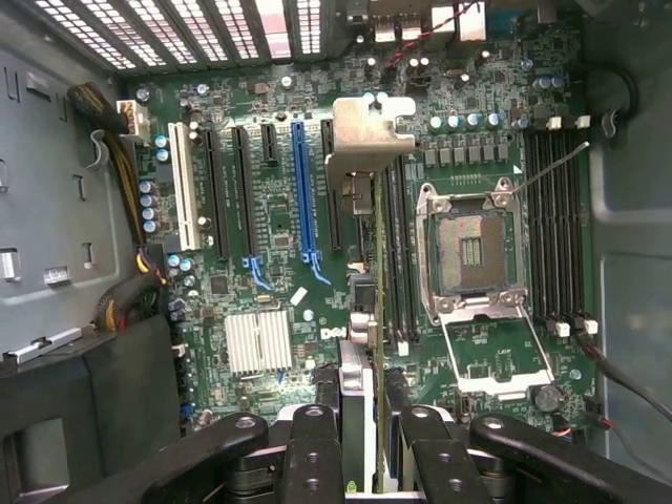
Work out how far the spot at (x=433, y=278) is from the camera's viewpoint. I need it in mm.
About 298 mm.
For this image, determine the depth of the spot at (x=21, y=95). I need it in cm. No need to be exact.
About 19 cm.
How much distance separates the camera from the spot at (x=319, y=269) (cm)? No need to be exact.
About 29 cm.
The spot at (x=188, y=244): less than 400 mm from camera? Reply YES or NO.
YES.
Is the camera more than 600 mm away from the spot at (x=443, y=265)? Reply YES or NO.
NO.
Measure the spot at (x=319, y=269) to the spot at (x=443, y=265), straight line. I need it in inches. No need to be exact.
About 4 in.
